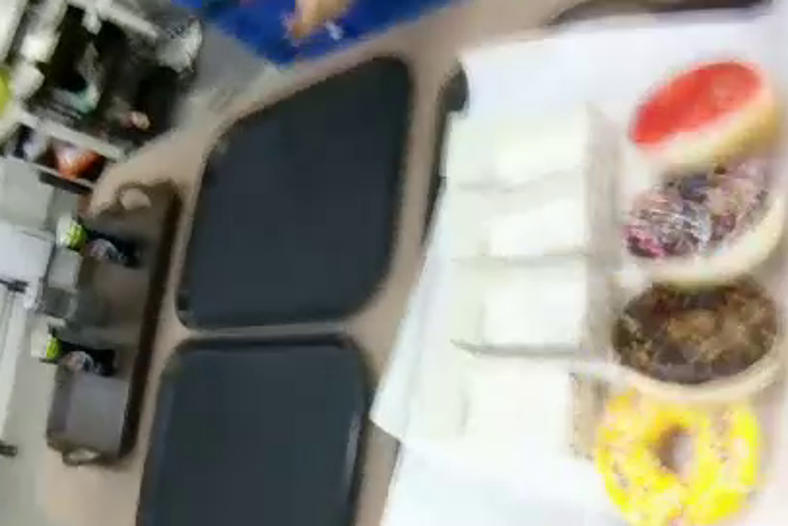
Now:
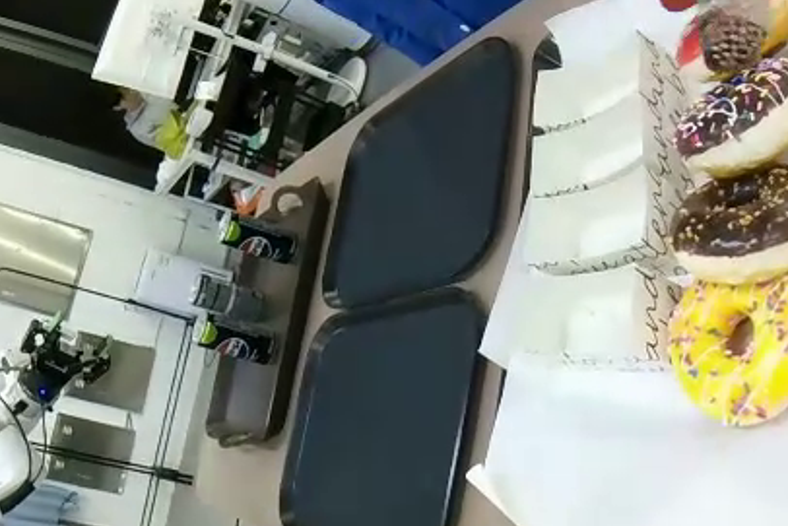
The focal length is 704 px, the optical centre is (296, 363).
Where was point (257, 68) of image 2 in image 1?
[89, 27]
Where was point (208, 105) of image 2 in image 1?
[37, 65]
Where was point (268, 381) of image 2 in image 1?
[117, 398]
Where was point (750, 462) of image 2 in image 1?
out of view
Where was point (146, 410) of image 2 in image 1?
out of view
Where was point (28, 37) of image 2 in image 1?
out of view
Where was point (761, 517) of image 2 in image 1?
out of view
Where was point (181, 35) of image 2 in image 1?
out of view
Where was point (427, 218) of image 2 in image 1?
[301, 245]
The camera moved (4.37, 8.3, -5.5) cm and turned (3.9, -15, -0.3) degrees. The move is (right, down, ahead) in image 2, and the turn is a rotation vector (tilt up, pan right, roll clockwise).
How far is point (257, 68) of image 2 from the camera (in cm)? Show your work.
In image 1: (89, 27)
Lens distortion: too large to triangulate
Depth by eye ≈ 361.6 cm
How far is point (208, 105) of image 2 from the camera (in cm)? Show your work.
In image 1: (37, 65)
Lens distortion: too large to triangulate
Depth by eye ≈ 342.9 cm
